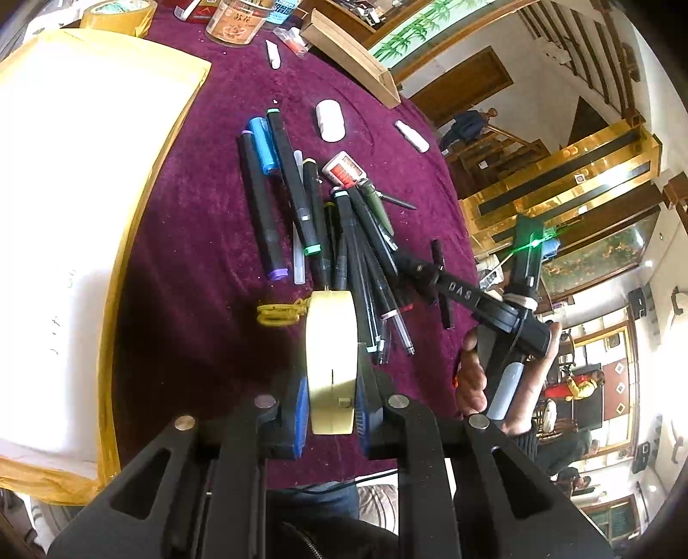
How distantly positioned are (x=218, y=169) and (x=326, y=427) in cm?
20.8

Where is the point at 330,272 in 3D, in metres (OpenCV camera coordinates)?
(-0.001, -0.008, 0.229)

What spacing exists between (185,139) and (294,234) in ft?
0.440

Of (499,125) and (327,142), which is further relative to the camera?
(499,125)

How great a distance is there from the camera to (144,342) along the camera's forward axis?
0.126 metres

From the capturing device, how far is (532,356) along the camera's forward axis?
0.175 m

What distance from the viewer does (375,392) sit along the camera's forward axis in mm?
86

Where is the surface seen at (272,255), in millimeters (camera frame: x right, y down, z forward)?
(-44, -20, 197)

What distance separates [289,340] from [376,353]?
84mm

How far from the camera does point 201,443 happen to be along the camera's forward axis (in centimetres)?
6.3

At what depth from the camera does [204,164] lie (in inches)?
7.42

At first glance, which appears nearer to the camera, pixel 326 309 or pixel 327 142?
pixel 326 309

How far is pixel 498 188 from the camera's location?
199.7cm

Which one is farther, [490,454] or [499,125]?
[499,125]

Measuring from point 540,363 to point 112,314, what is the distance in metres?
0.321

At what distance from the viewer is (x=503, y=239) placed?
2.078 meters

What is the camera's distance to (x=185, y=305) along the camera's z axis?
0.494 ft
